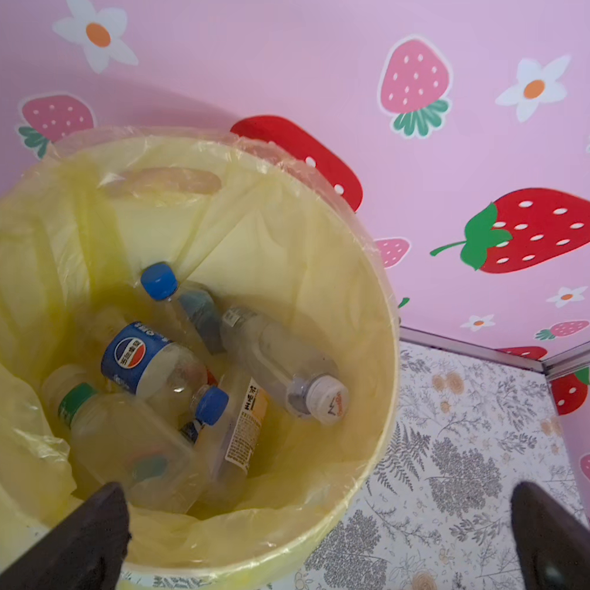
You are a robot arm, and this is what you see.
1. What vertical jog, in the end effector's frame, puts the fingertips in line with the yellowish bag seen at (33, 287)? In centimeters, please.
down: 3.9
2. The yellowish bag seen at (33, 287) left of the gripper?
yes
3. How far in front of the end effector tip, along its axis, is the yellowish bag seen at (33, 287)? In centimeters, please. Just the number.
18.4
